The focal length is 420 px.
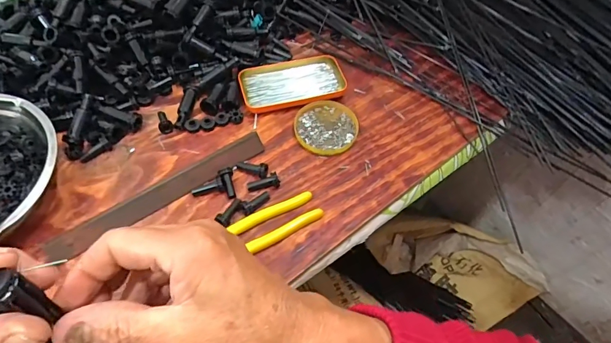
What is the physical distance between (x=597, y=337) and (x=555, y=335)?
0.360 feet

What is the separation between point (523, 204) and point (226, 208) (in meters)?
0.867

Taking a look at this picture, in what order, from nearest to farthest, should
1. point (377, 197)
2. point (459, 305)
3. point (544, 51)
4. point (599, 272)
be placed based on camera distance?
1. point (377, 197)
2. point (544, 51)
3. point (599, 272)
4. point (459, 305)

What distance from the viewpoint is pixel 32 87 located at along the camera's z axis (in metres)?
0.539

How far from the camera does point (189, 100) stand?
1.837ft

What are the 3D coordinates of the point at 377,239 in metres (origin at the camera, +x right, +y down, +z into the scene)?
(0.197, 0.186, 1.137)

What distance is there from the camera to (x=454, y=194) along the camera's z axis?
123.6 cm

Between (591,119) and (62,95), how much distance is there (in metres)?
0.691

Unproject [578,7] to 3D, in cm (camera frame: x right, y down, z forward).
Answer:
(37.2, -22.4, 56.6)

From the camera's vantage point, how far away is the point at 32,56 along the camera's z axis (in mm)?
536

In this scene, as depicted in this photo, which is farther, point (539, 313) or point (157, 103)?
point (539, 313)

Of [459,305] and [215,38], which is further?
[459,305]

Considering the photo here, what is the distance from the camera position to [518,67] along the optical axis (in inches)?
22.54

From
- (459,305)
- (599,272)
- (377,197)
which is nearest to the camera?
(377,197)

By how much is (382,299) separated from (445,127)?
2.359 feet

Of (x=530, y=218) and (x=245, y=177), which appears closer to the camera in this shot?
(x=245, y=177)

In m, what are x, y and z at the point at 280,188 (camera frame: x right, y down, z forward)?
(-0.030, 0.021, 0.507)

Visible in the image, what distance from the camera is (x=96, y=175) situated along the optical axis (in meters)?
0.509

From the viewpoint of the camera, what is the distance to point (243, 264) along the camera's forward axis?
0.726ft

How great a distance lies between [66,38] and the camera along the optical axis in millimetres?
556

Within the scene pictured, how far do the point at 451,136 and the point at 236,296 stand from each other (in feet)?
1.439

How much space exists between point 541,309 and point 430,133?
90.8 cm

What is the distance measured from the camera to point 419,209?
1.360m
